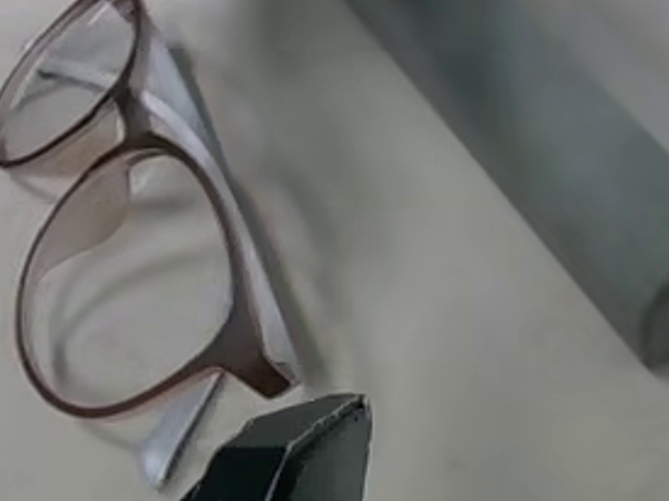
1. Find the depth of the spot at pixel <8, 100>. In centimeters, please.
24.4 centimeters.
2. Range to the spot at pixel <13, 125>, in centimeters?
23.8 centimeters.
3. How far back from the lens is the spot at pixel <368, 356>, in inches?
7.1 inches.
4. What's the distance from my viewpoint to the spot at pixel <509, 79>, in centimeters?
18.8 centimeters.
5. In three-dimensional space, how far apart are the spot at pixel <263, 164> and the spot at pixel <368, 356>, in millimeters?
59 millimeters.
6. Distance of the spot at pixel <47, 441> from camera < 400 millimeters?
Yes.
